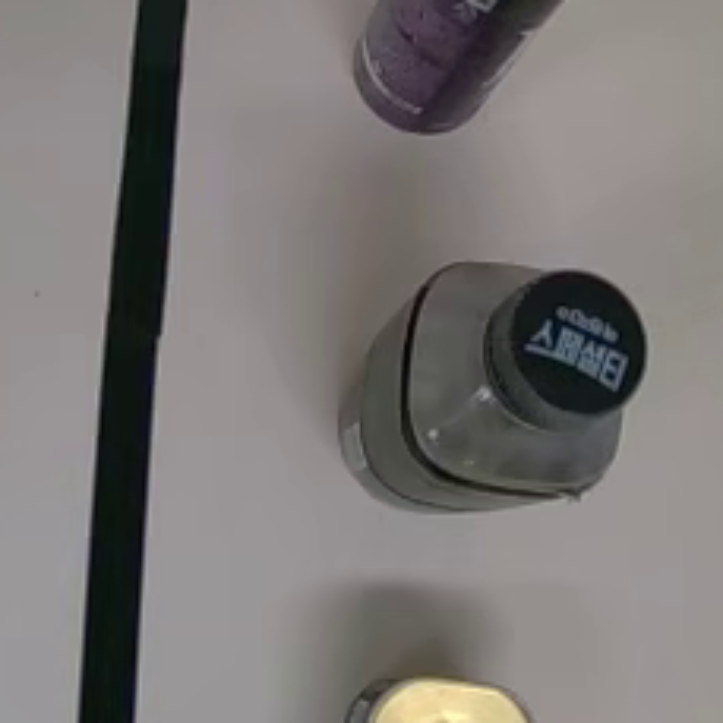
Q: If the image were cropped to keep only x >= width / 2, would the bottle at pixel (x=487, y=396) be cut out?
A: no
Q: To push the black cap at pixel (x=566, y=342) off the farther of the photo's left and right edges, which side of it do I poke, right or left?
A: right
